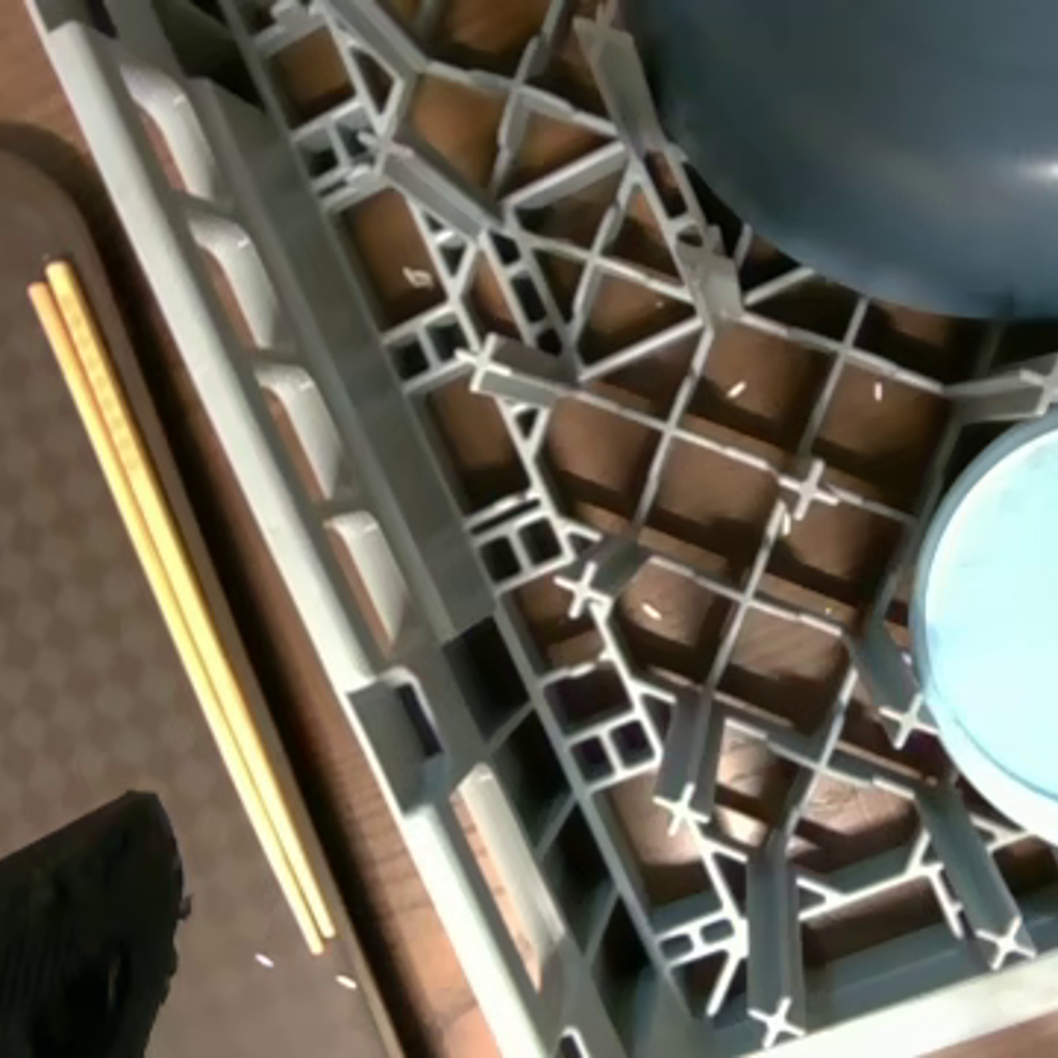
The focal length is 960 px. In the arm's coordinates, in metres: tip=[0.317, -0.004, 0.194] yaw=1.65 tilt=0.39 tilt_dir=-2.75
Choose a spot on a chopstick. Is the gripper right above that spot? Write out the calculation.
Chopstick: at (60, 304)
Spot straight below the gripper: (716, 602)
Offset right in the image ~ -0.215 m
Offset up in the image ~ 0.095 m
Image right, in the arm's axes = (cos(yaw), sin(yaw)) = (cos(1.65), sin(1.65)) = (-0.079, 0.997)
Image up, in the arm's axes = (-sin(yaw), cos(yaw)) = (-0.997, -0.079)
Move = offset right * image right + offset up * image up = -0.215 * (-0.079, 0.997) + 0.095 * (-0.997, -0.079) = (-0.078, -0.222) m
Target = tip + move = (0.317, -0.004) + (-0.078, -0.222) = (0.239, -0.226) m
Distance to move = sqrt((-0.078)**2 + (-0.222)**2) = 0.235 m
Lined up (within 0.02 m)? 0.235 >= 0.02, so no
